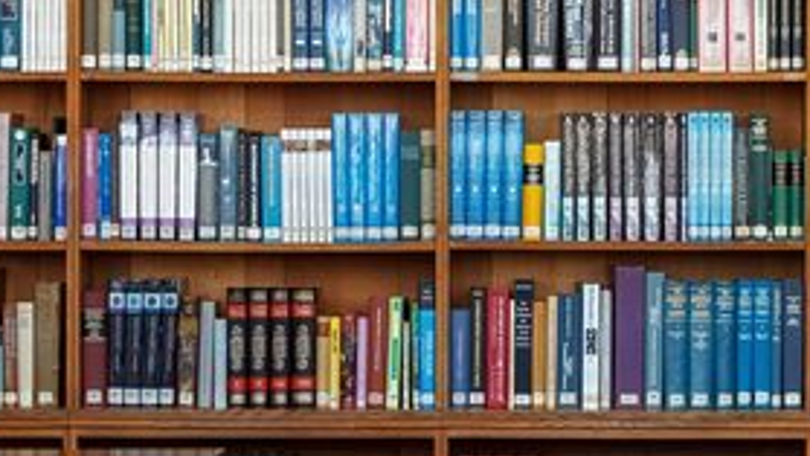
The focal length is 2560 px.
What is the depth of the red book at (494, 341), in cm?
684.4
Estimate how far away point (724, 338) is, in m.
6.824
